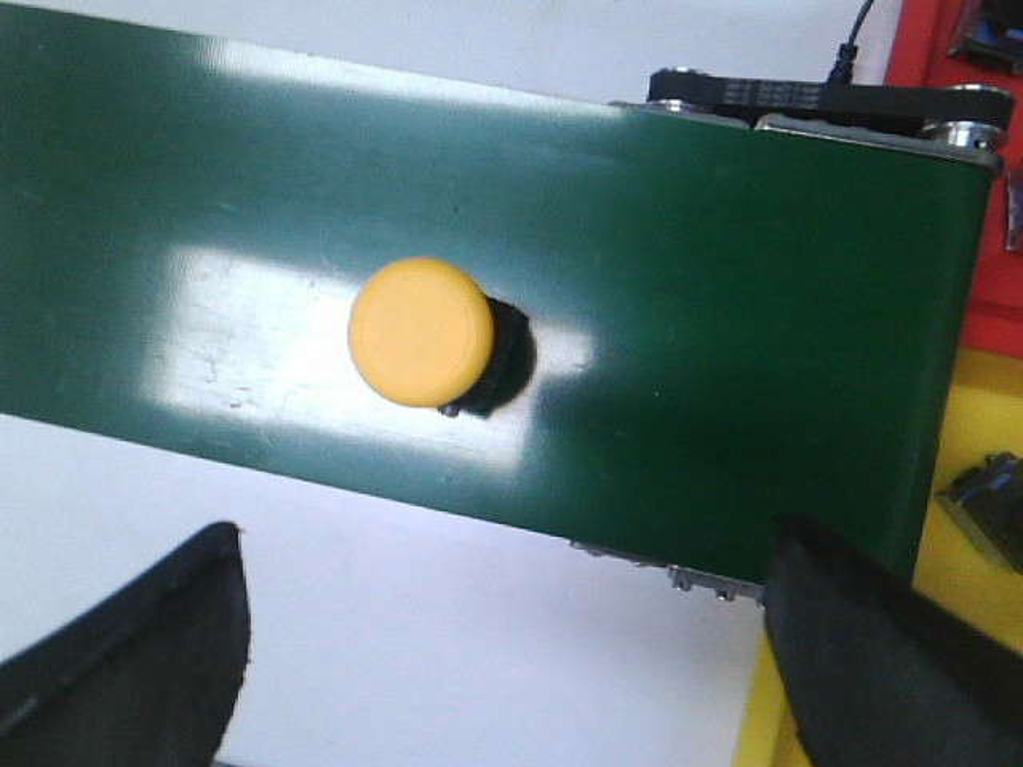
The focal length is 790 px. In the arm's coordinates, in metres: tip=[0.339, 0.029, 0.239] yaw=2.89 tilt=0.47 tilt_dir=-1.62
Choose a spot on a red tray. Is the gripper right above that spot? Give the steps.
Red tray: pixel (918, 63)
Spot straight below the gripper: (569, 503)
Gap right in the picture ≈ 0.133 m
Gap up in the picture ≈ 0.157 m
Picture right, in the arm's axes = (cos(yaw), sin(yaw)) = (cos(2.89), sin(2.89)) = (-0.969, 0.249)
Picture up, in the arm's axes = (-sin(yaw), cos(yaw)) = (-0.249, -0.969)
Move = gap right * picture right + gap up * picture up = 0.133 * (-0.969, 0.249) + 0.157 * (-0.249, -0.969) = (-0.168, -0.119) m
Target = tip + move = (0.339, 0.029) + (-0.168, -0.119) = (0.171, -0.090) m
Length of the move = sqrt((-0.168)^2 + (-0.119)^2) = 0.206 m
Lined up (within 0.02 m)? 0.206 >= 0.02, so no
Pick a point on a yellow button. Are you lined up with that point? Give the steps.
Yellow button: pixel (421, 326)
Spot straight below the gripper: (569, 503)
Gap right in the picture ≈ -0.033 m
Gap up in the picture ≈ 0.050 m
Picture right, in the arm's axes = (cos(yaw), sin(yaw)) = (cos(2.89), sin(2.89)) = (-0.969, 0.249)
Picture up, in the arm's axes = (-sin(yaw), cos(yaw)) = (-0.249, -0.969)
Move = gap right * picture right + gap up * picture up = -0.033 * (-0.969, 0.249) + 0.050 * (-0.249, -0.969) = (0.020, -0.057) m
Target = tip + move = (0.339, 0.029) + (0.020, -0.057) = (0.359, -0.028) m
Length of the move = sqrt(0.020^2 + (-0.057)^2) = 0.060 m
Lined up (within 0.02 m)? 0.060 >= 0.02, so no
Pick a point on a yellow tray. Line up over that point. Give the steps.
Yellow tray: pixel (982, 592)
Spot straight below the gripper: (569, 503)
Gap right in the picture ≈ 0.161 m
Gap up in the picture ≈ -0.042 m
Picture right, in the arm's axes = (cos(yaw), sin(yaw)) = (cos(2.89), sin(2.89)) = (-0.969, 0.249)
Picture up, in the arm's axes = (-sin(yaw), cos(yaw)) = (-0.249, -0.969)
Move = gap right * picture right + gap up * picture up = 0.161 * (-0.969, 0.249) + (-0.042) * (-0.249, -0.969) = (-0.146, 0.081) m
Target = tip + move = (0.339, 0.029) + (-0.146, 0.081) = (0.193, 0.110) m
Length of the move = sqrt((-0.146)^2 + 0.081^2) = 0.167 m
Lined up before the move (within 0.02 m)? 0.167 >= 0.02, so no
